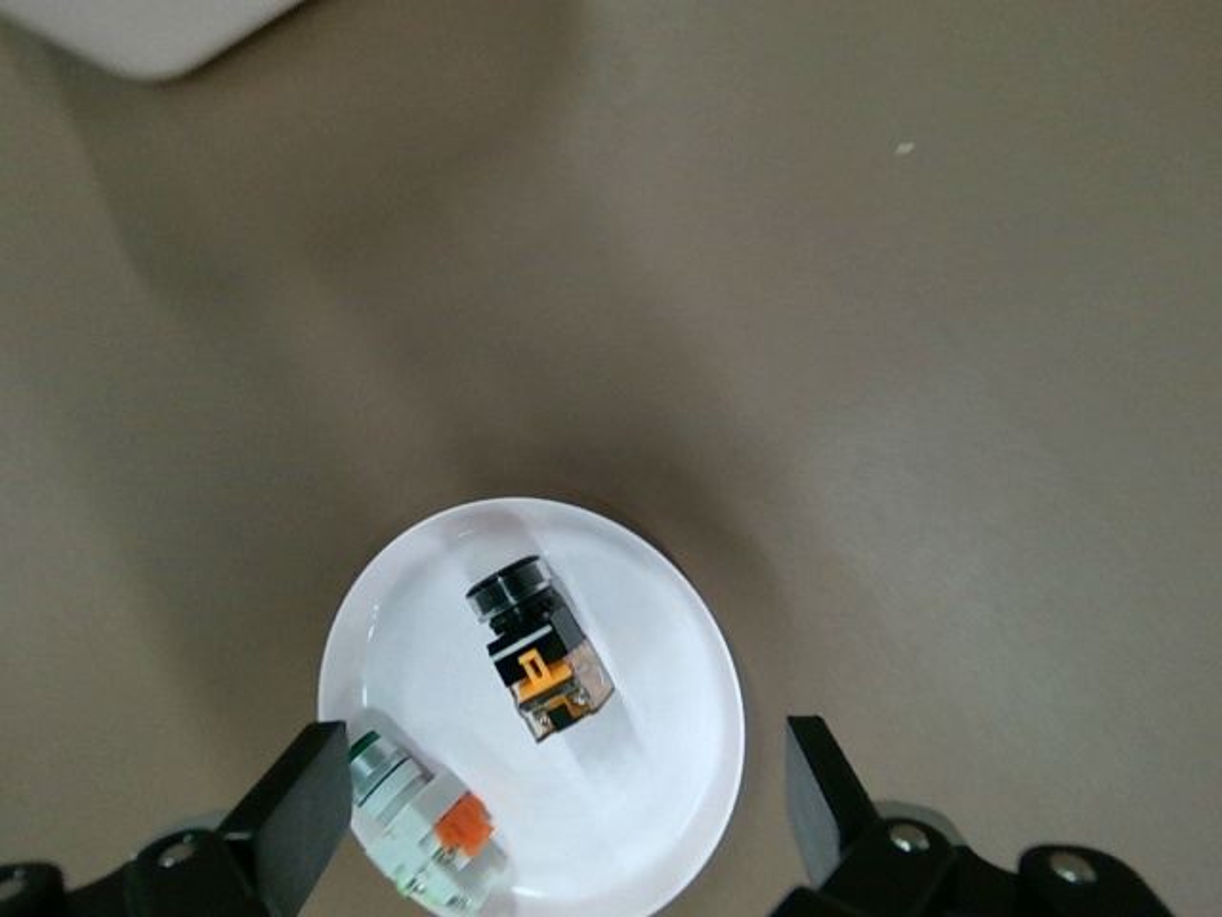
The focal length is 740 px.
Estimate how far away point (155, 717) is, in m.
0.36
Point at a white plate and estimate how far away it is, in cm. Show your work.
Position in the image: (613, 810)
Opposite edges: (407, 532), (693, 878)
Span in pixels = √((693 − 407)² + (878 − 532)²) = 449 px
Physical span ≈ 18.4 cm
Depth = focal length × physical span / span in pixels = 740 × 18.4 / 449 = 30.3 cm
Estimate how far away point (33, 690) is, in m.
0.38
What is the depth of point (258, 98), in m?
0.36
